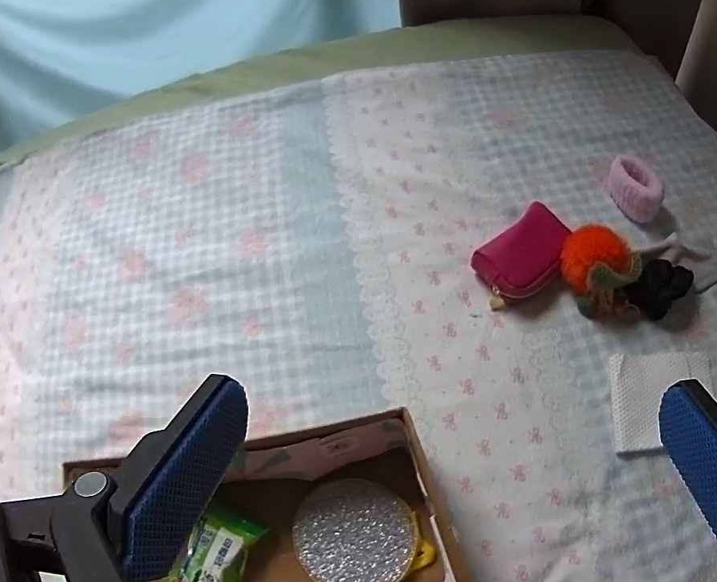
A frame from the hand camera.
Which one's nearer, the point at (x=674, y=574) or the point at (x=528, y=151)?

The point at (x=674, y=574)

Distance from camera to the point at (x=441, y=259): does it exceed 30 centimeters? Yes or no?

Yes

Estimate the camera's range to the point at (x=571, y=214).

51.2 centimeters

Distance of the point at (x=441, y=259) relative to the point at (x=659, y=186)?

25.8 centimeters

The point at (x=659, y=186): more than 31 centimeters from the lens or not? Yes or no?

Yes

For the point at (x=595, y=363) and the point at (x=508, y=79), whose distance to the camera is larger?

The point at (x=508, y=79)

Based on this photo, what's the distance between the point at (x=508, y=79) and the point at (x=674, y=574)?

64.8 centimeters

